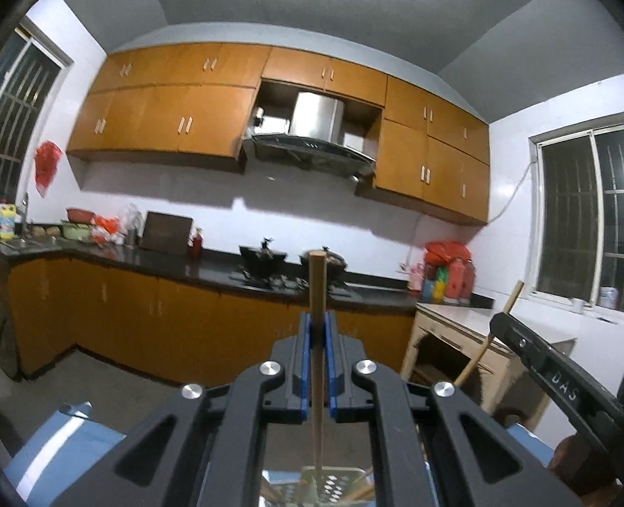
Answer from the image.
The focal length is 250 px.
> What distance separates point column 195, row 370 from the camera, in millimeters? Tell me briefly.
Point column 195, row 370 is at a depth of 1314 millimeters.
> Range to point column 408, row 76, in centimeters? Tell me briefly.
From the lens, point column 408, row 76 is about 162.9 centimeters away.
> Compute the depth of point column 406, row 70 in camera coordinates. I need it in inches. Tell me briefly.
Point column 406, row 70 is at a depth of 64.0 inches.
